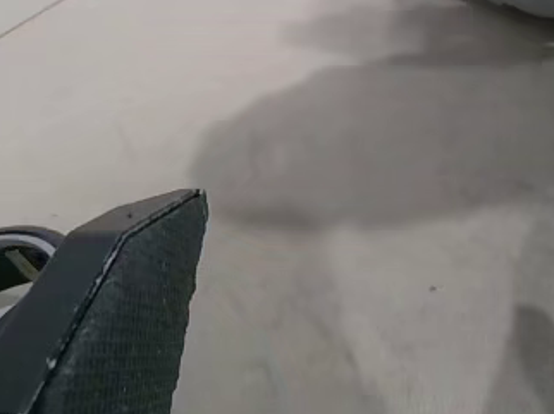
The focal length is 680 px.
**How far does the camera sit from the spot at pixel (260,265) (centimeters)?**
Approximately 15 centimeters.

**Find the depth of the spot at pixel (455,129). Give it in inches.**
Depth: 6 inches.

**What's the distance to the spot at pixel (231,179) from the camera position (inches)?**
It's roughly 7 inches from the lens.

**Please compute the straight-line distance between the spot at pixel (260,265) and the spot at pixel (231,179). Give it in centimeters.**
Around 3 centimeters.

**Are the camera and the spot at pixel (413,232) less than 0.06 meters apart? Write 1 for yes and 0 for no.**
0

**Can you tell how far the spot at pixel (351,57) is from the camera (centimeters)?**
I'd estimate 19 centimeters.

